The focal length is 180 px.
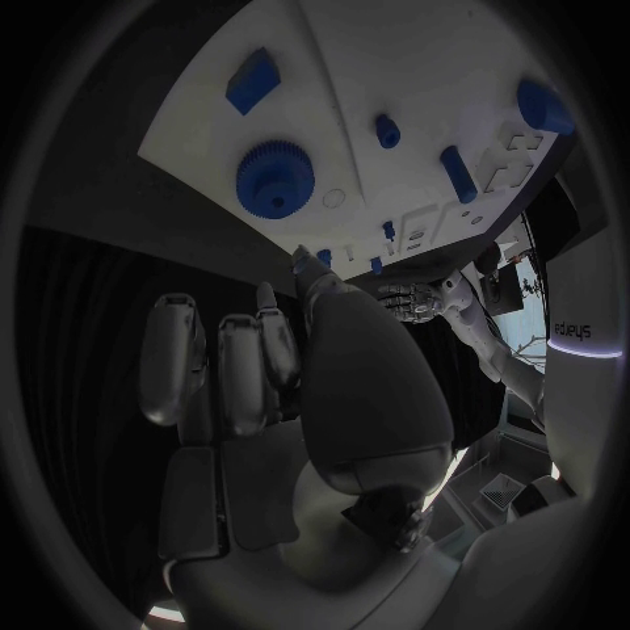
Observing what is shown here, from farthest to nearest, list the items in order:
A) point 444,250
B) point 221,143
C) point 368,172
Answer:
point 444,250 > point 368,172 > point 221,143

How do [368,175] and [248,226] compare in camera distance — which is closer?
[368,175]

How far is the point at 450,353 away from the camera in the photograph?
1.078m

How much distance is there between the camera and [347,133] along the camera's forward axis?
85mm

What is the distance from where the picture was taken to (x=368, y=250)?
279 mm

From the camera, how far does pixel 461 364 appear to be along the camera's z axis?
103.8cm

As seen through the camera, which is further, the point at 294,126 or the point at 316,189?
the point at 316,189

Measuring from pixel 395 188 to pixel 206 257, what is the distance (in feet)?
0.747

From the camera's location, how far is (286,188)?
110 millimetres

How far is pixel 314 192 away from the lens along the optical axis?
147 millimetres

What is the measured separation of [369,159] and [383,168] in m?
0.018

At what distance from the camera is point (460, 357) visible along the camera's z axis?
3.442 feet

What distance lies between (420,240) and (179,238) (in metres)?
0.346

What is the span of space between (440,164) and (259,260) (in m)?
0.238

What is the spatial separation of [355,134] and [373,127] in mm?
12

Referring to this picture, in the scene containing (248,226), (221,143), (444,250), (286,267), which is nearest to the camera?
(221,143)

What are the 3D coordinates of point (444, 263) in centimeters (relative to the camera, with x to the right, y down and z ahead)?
(39.8, -12.4, 42.7)

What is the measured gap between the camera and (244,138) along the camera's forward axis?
8.8cm

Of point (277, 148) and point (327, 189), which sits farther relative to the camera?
point (327, 189)

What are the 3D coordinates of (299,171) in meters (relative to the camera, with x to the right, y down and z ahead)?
(-0.008, -0.082, 0.110)

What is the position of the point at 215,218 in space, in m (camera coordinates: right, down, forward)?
(-0.093, -0.076, 0.148)

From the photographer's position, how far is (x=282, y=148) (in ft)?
0.307

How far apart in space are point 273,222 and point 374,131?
0.121 metres
